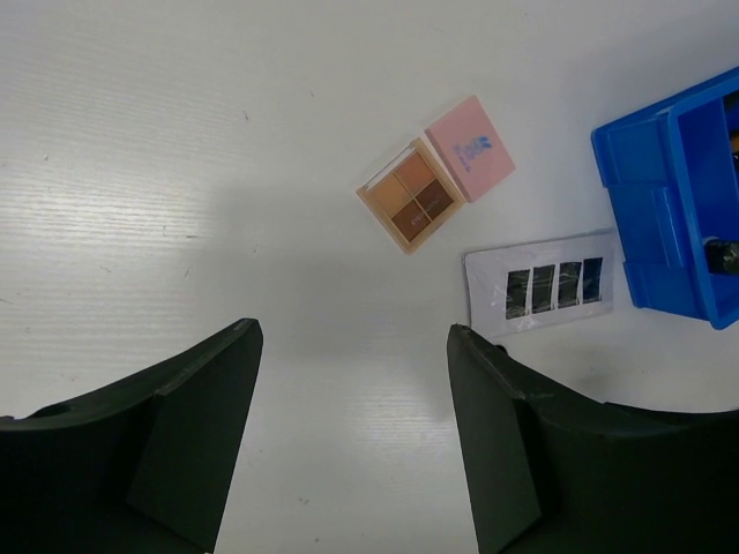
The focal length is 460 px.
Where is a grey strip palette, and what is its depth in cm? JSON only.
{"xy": [543, 284], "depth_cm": 42.6}
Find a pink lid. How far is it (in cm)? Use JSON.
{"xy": [471, 147], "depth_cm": 38.1}
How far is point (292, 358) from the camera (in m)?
0.36
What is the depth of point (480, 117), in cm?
38.1
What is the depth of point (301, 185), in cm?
34.7
